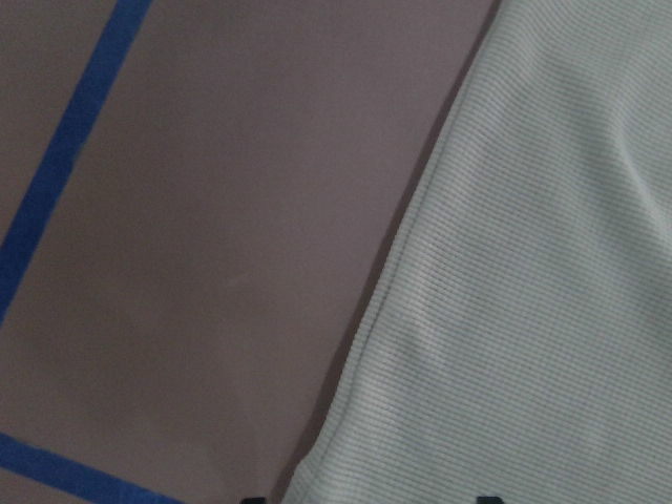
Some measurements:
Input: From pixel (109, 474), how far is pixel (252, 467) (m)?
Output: Close to 0.043 m.
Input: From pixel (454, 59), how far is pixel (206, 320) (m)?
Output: Close to 0.118 m.
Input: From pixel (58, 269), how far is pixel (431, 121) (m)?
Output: Close to 0.127 m.
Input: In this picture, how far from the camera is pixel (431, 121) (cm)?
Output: Pixel (431, 121) sits about 16.2 cm away.
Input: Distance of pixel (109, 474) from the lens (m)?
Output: The camera is 0.150 m from pixel (109, 474).
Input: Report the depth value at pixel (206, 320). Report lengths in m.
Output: Pixel (206, 320) sits about 0.154 m away.
